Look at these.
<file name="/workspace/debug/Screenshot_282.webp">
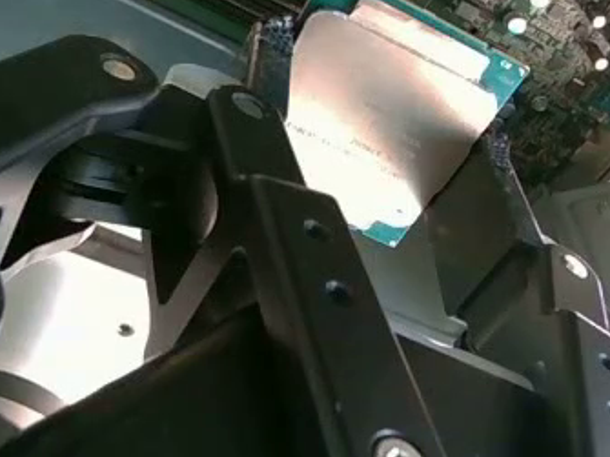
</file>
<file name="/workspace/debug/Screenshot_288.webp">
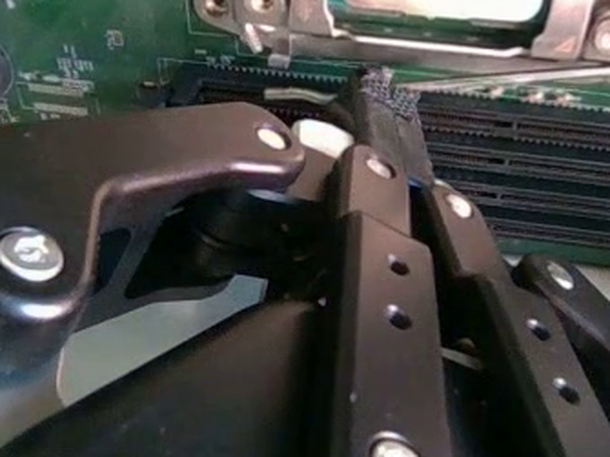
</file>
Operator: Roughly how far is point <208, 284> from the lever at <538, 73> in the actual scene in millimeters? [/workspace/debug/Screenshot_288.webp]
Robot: 81mm
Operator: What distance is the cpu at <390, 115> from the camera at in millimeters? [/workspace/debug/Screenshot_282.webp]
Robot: 150mm
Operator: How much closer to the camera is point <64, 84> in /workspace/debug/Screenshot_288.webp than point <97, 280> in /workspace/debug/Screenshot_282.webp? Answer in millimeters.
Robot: 240mm
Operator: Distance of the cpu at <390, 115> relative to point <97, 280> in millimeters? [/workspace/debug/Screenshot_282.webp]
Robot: 305mm
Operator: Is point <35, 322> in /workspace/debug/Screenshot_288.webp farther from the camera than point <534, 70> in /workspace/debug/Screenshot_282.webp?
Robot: No
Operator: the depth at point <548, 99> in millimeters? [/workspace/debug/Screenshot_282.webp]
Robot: 341mm
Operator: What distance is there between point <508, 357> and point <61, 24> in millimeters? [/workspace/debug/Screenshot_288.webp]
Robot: 128mm
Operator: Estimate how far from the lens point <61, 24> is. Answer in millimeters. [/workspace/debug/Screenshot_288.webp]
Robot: 165mm
